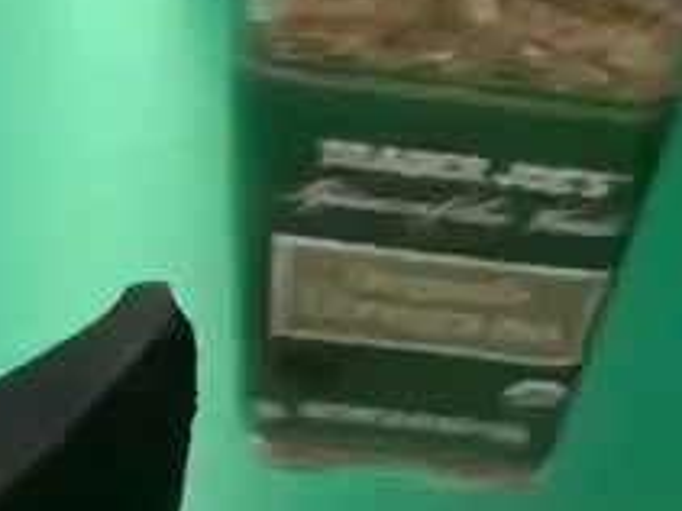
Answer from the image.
Question: Tell me whether the point at <428, 399> is closer to the camera than the point at <483, 179>. Answer yes or no.
Answer: No

Question: Tell me the distance from the viewpoint to the point at <599, 218>. (in m) Round it.
Answer: 0.09 metres

Question: Along the viewing direction, how far away is the point at <46, 130>? (in m) Round it.
Answer: 0.39 metres

Question: Would you say the point at <366, 182> sits under 0.05 metres away from the camera? Answer yes or no.
Answer: No

Question: Give me the range from the camera to the point at <21, 457>. (in m) Round it.
Answer: 0.07 metres

Question: How far apart are the point at <428, 399> and the point at <46, 130> in real space, point to point? (in m) Round it.
Answer: 0.31 metres

